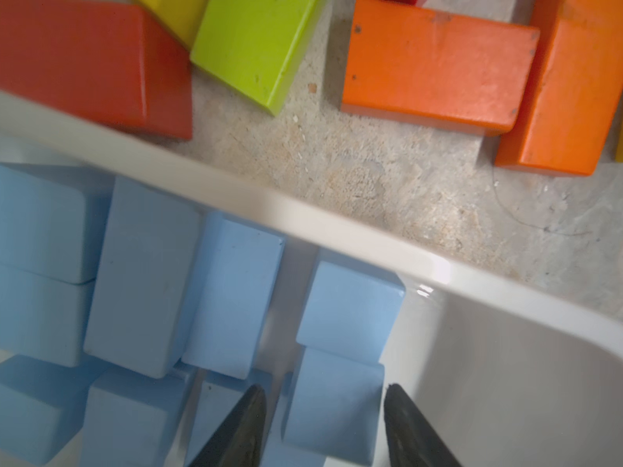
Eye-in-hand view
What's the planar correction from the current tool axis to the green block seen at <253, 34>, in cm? 2.4 centimetres left, 10.7 centimetres up.
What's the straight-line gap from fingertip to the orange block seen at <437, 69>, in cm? Roughly 11.2 centimetres.
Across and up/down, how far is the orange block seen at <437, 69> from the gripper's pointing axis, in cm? 3.7 centimetres right, 9.8 centimetres up.
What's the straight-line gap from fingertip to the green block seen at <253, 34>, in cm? Roughly 11.8 centimetres.
